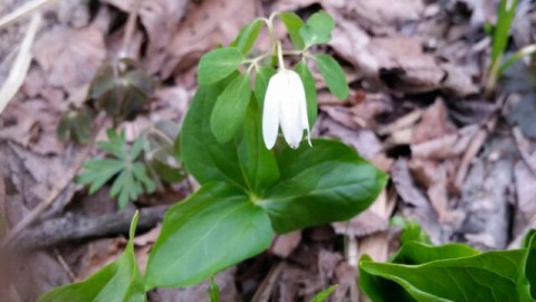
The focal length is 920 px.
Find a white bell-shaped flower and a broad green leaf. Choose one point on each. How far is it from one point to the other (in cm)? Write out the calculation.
White bell-shaped flower: at (285, 109), depth ≈ 26.2 cm
Broad green leaf: at (207, 236), depth ≈ 29.8 cm
Difference across the image ≈ 4.7 cm
Depth difference = 29.8 - 26.2 = 3.6 cm
Straight-line distance = sqrt(difference across the image^2 + depth difference^2) = sqrt(4.7^2 + 3.6^2) = 5.9 cm
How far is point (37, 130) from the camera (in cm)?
37.7
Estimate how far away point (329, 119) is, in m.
0.376
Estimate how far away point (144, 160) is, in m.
0.349
